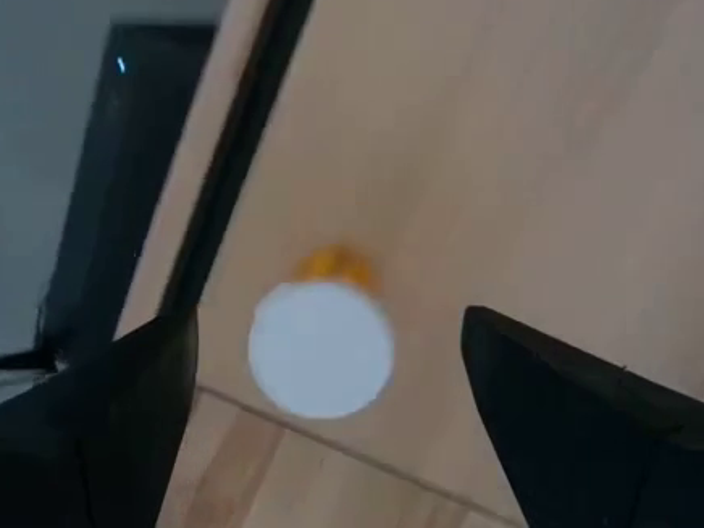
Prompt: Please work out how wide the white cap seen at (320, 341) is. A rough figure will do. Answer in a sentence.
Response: To fit around the white cap seen at (320, 341), the fingers should spread 4 centimetres.

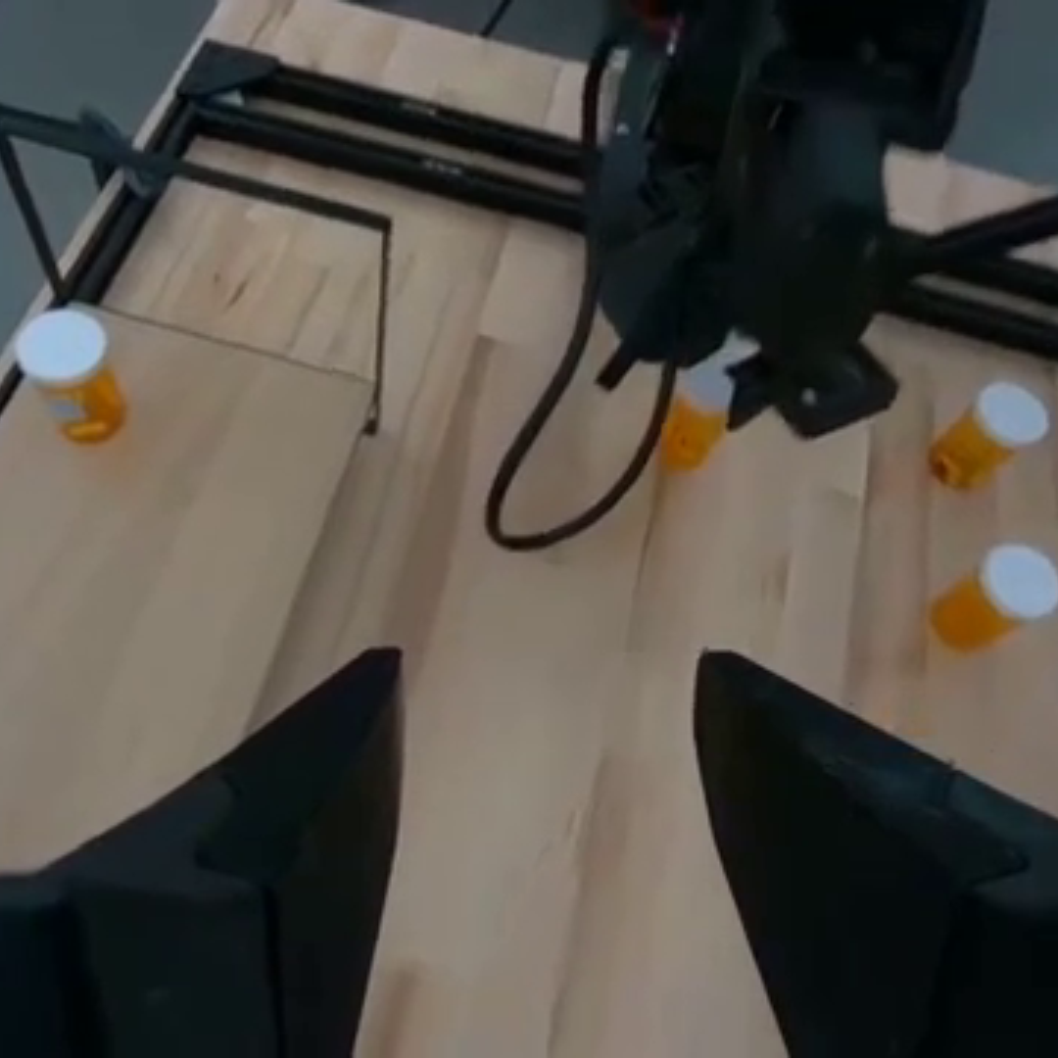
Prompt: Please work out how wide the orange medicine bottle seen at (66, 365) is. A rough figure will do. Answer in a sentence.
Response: To fit around the orange medicine bottle seen at (66, 365), the fingers should spread 4 centimetres.

